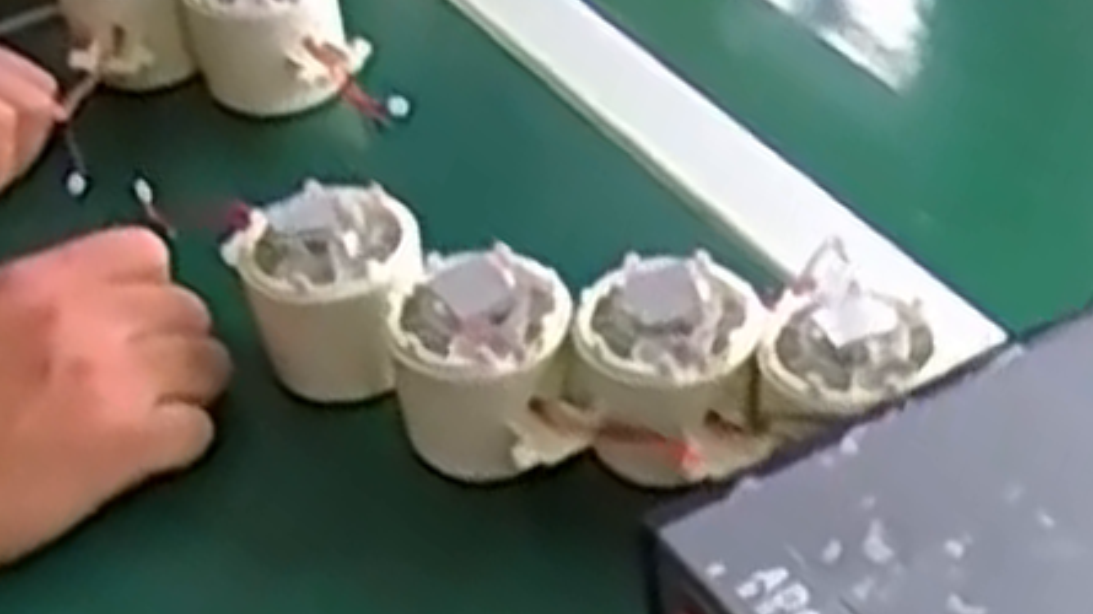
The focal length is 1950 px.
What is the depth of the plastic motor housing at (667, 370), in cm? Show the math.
Opposite edges: (667, 255), (667, 490)
Physical span ≈ 7.0 cm
Apparent span = 490 − 255 = 235 px
Distance from the camera = focal length × physical span / apparent span = 1950 × 7.0 / 235 = 58.1 cm
